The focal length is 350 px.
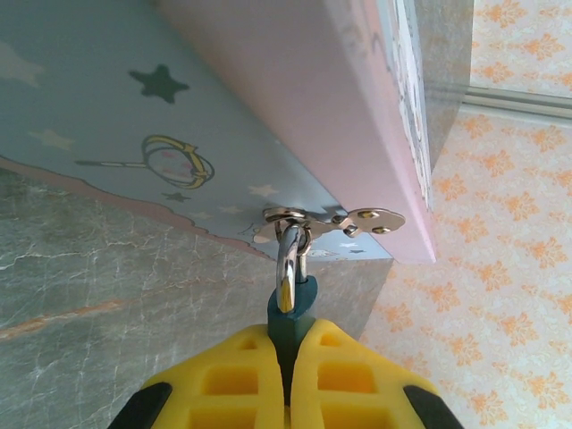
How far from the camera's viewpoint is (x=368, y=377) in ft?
0.225

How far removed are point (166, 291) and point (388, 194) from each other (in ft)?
0.525

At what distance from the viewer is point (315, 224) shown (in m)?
0.087

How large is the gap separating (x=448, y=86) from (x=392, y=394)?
1.944 feet

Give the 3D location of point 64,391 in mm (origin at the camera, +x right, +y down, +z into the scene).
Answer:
(-102, 82, 163)

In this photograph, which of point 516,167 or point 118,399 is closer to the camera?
point 118,399

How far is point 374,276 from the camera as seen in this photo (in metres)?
0.559

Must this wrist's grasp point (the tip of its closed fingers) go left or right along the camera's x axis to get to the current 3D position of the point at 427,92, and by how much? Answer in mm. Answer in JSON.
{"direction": "right", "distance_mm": 195}

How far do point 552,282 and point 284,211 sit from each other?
0.702 meters

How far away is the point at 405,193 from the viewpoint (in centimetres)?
6.9

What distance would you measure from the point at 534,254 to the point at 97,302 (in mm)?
707

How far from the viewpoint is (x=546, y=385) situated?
22.08 inches

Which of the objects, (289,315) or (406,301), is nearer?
(289,315)

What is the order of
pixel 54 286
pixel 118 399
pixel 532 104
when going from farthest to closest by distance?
pixel 532 104 > pixel 118 399 > pixel 54 286

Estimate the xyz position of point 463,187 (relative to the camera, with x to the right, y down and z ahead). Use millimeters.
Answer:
(368, -57, 708)

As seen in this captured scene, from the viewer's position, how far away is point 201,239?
20.4cm

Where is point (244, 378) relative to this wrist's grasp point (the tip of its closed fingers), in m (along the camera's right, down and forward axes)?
(-0.009, -0.001, -0.022)

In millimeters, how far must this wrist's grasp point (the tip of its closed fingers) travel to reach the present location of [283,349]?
15

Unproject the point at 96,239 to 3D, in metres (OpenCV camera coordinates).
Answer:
(-0.080, 0.011, 0.151)

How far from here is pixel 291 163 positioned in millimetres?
62

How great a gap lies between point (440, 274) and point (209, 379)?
0.691 m

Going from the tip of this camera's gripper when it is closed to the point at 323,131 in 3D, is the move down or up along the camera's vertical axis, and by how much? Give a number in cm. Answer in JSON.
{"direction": "up", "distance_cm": 4.7}

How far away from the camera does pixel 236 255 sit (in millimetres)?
239

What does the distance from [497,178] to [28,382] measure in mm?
769

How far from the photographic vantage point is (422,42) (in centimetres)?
39.1

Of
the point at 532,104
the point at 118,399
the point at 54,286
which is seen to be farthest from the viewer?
the point at 532,104

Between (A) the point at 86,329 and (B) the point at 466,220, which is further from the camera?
(B) the point at 466,220
